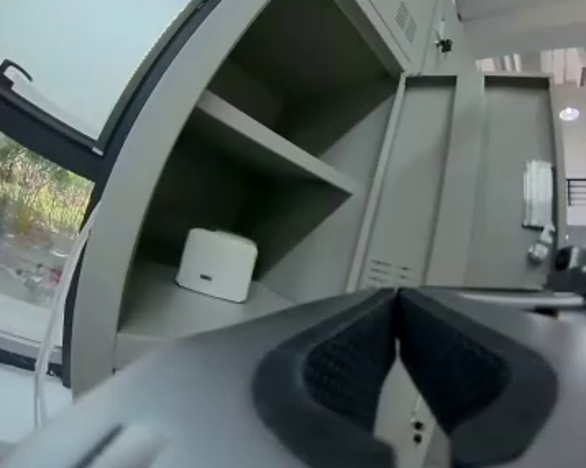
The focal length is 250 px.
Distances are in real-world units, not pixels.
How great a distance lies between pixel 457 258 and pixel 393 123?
0.221 meters

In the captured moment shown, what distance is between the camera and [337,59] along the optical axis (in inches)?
15.23

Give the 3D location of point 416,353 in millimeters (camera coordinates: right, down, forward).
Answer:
(48, 55, 99)

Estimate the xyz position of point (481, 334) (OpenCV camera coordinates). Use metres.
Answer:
(0.052, 0.034, 0.060)

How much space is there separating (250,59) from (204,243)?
429 millimetres

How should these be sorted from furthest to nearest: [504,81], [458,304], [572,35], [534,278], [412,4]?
[572,35]
[412,4]
[504,81]
[534,278]
[458,304]

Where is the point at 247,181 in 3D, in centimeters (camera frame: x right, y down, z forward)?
(-11.9, -12.8, 64.4)

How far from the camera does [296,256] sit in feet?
1.470

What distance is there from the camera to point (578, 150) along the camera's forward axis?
8.808 feet

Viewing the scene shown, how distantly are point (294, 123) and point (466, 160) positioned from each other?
42.9 cm

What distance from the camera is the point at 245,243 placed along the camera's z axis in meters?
0.353

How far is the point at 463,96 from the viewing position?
258 millimetres

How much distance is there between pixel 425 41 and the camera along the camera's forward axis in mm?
350

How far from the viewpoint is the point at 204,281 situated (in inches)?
13.43

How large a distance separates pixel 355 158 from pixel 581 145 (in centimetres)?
637.2

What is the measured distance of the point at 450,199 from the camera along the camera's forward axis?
259 mm

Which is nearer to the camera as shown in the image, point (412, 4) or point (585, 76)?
point (412, 4)

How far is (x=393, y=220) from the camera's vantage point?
31.4cm

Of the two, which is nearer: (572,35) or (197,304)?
(197,304)

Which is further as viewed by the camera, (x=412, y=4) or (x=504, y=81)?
(x=412, y=4)

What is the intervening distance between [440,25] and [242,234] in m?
0.694

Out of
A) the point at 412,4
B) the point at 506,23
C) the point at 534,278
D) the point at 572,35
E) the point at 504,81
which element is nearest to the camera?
the point at 534,278

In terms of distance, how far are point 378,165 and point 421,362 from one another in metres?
0.290
